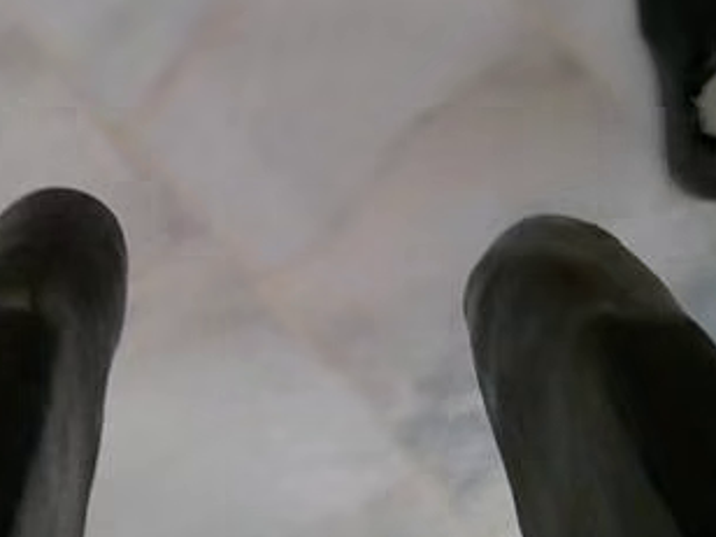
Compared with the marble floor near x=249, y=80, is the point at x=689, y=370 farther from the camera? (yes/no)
no
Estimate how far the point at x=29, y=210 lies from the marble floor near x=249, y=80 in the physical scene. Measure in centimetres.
51.3
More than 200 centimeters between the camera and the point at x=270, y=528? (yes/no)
no
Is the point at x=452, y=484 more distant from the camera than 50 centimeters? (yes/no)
yes
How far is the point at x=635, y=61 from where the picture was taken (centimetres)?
58.4
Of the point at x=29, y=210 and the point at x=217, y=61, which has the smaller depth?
point at x=29, y=210
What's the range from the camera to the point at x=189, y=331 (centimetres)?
63.9
